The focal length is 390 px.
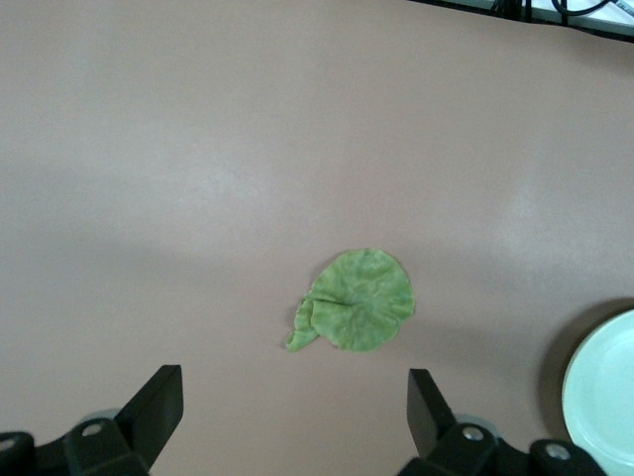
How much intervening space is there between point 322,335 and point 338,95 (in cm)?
26.3

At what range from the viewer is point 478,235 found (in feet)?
1.355

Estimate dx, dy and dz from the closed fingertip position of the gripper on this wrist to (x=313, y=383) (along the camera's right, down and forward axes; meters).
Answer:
(0.003, 0.096, 0.267)

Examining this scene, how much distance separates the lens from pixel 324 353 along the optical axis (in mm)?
429

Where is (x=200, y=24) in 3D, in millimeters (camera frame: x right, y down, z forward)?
(-131, -239, 418)

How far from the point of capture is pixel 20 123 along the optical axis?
0.434m

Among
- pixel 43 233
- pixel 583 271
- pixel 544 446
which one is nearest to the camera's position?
pixel 544 446

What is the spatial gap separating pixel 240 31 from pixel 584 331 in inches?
19.53

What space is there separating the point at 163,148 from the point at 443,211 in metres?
0.316

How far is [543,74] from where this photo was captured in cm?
40.1

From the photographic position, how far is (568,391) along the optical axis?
0.396 metres

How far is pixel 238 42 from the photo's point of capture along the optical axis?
41.7 centimetres

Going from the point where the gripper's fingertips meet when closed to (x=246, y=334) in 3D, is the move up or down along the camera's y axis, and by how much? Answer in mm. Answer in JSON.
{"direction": "down", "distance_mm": 42}

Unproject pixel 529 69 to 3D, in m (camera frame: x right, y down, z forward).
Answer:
(0.221, -0.182, 0.402)

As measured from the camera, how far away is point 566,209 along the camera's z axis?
40.6 centimetres

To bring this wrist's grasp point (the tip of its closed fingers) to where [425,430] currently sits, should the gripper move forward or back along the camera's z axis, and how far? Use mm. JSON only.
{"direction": "back", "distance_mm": 41}

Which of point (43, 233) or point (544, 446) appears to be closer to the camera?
point (544, 446)

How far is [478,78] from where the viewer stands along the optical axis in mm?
405

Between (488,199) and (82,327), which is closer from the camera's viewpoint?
(488,199)

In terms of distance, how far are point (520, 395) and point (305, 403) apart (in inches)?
9.35

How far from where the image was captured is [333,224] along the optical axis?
42.1 centimetres

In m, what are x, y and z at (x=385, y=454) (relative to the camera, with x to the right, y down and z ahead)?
(0.074, 0.240, 0.431)

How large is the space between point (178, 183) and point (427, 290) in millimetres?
299

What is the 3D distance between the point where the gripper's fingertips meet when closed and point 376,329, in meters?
0.266

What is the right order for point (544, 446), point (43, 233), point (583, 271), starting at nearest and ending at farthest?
point (544, 446)
point (583, 271)
point (43, 233)

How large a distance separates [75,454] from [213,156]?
364mm
